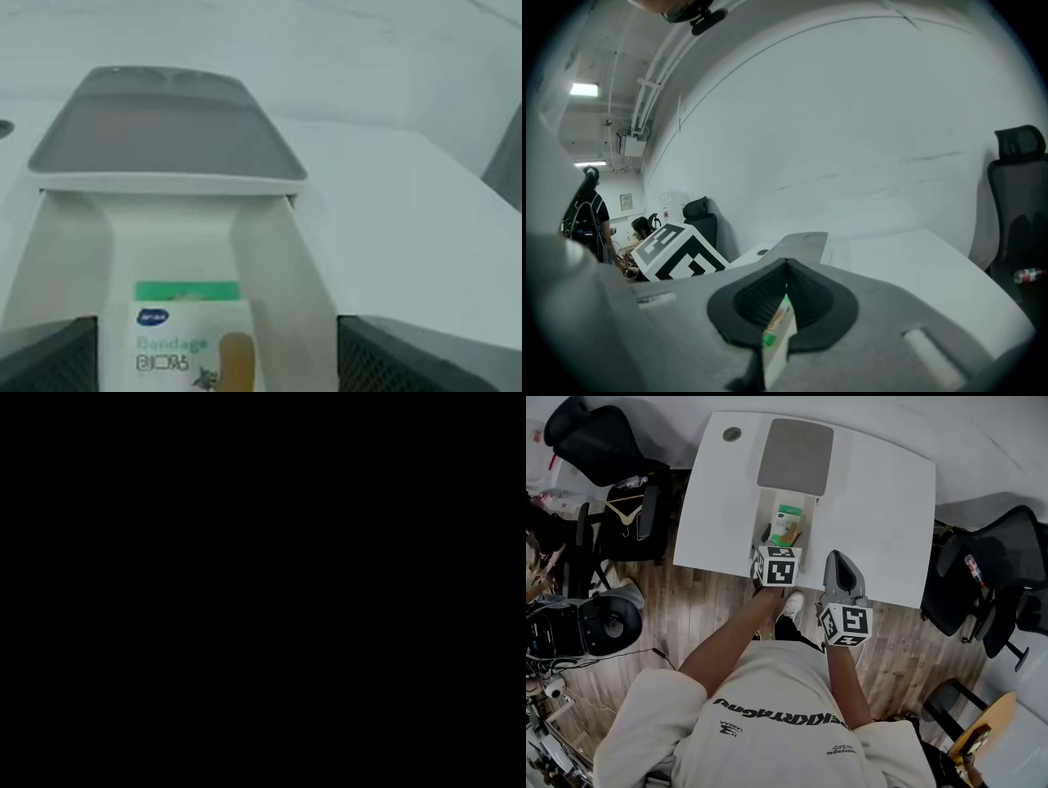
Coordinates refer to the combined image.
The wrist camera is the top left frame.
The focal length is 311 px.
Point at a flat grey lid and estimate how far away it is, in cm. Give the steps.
Position in the image: (166, 127)
Edge pixels: (48, 129), (276, 132)
Apparent size = sqrt((276 - 48)^2 + (132 - 129)^2) = 228 px
Actual size ≈ 19.3 cm
Depth = focal length * actual size / apparent size = 311 * 19.3 / 228 = 26.3 cm
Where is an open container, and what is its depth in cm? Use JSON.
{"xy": [52, 270], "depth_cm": 17.9}
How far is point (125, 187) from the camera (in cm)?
19.0
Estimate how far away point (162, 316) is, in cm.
16.5
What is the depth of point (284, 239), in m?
0.207
